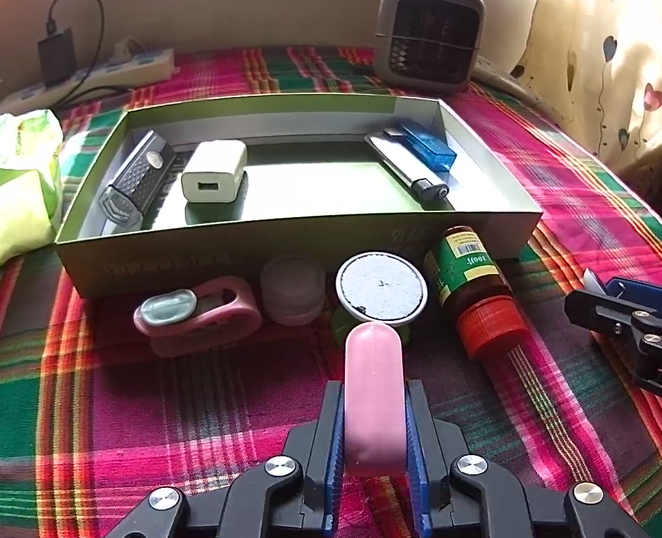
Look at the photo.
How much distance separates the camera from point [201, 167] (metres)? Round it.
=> ~0.20 metres.
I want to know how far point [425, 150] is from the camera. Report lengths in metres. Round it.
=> ~0.25 metres.
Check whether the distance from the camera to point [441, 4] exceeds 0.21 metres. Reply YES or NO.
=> YES.
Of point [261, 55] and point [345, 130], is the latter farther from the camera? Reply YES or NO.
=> NO.
